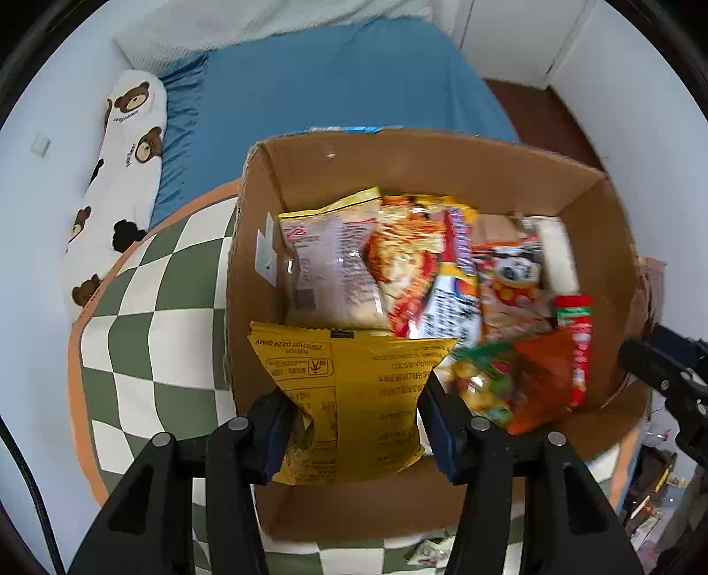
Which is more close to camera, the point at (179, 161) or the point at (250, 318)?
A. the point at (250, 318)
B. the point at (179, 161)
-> A
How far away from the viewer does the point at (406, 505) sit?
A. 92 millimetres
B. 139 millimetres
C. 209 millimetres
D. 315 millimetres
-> B
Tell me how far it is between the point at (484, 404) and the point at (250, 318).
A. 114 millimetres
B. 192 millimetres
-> B
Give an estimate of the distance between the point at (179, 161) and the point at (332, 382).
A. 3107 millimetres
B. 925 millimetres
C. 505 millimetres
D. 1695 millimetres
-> B
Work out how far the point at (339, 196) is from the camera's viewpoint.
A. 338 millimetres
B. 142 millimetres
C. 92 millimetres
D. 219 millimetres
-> D
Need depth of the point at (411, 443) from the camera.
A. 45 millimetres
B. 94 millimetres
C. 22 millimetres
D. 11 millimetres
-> B
